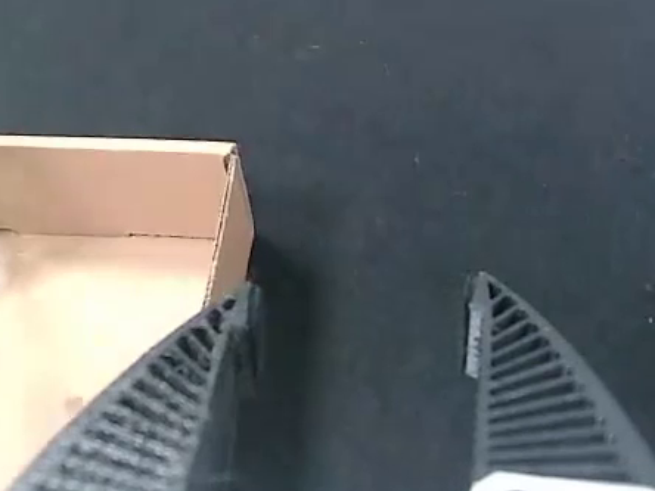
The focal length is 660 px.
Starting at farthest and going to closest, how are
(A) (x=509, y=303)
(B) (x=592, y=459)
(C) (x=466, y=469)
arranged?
(C) (x=466, y=469) > (A) (x=509, y=303) > (B) (x=592, y=459)

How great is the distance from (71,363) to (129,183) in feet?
0.227

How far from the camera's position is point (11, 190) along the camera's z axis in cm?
26.2

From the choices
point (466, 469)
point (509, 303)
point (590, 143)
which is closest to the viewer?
point (509, 303)

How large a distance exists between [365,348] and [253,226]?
0.069 metres

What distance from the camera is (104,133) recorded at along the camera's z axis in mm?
315

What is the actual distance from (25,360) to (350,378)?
12.0 centimetres

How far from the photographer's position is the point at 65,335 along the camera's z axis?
25.7 cm

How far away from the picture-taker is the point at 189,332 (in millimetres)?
116

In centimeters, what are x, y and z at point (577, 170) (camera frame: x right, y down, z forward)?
(11.0, -3.3, 28.8)

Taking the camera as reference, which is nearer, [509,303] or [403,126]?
[509,303]

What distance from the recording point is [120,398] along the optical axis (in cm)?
10.1

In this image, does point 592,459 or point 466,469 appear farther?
point 466,469

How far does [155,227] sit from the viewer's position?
0.896 ft

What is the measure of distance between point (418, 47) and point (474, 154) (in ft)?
0.250

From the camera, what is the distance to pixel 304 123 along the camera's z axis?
312mm

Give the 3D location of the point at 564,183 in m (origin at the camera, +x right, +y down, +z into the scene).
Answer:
(0.102, -0.027, 0.284)

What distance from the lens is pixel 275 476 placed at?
0.224 meters

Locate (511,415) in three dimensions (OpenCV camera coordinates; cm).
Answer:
(2.7, 2.5, 9.8)

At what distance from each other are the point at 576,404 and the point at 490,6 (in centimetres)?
30.3

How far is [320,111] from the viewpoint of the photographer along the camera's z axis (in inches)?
12.45

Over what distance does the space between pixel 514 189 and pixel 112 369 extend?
0.580ft
